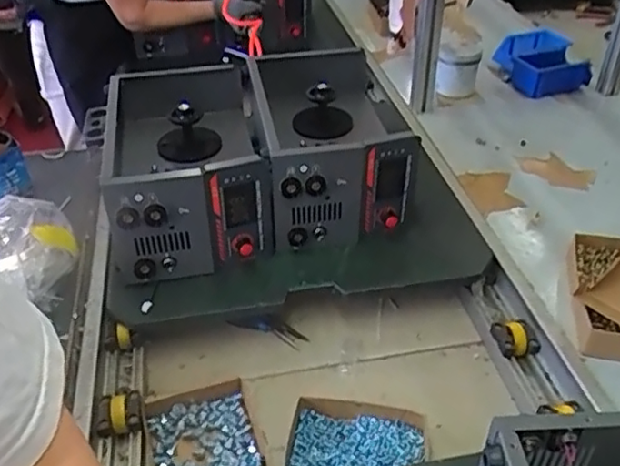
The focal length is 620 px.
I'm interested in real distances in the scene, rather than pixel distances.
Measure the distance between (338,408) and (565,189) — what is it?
23.85 inches

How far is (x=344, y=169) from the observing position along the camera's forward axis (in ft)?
2.90

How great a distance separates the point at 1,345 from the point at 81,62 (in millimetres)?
1295

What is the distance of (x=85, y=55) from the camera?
148.2 centimetres

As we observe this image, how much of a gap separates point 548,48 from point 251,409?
3.399 ft

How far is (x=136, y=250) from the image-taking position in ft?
2.85

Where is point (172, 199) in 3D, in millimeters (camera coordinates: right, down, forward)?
(-186, -45, 835)

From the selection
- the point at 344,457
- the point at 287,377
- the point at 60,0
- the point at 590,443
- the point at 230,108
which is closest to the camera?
the point at 590,443

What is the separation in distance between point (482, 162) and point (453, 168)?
0.11 meters

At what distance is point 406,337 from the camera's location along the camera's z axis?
0.95 m

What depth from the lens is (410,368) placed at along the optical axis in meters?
0.90

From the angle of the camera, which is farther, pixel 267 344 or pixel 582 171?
pixel 582 171

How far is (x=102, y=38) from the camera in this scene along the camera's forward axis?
148.4 centimetres

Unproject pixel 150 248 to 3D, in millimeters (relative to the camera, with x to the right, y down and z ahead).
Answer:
(-225, 22, 873)

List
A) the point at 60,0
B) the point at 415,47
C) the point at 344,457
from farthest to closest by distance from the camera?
the point at 60,0, the point at 415,47, the point at 344,457

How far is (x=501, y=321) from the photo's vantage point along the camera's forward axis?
0.92 meters

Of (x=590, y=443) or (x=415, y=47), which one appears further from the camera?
(x=415, y=47)

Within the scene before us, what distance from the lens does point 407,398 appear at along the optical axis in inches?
33.99

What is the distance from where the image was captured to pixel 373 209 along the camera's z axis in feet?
3.09

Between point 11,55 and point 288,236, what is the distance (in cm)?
180.9

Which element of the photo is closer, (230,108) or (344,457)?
(344,457)

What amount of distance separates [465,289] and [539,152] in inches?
14.26

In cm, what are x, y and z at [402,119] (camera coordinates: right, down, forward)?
(19.4, -23.7, 130.0)
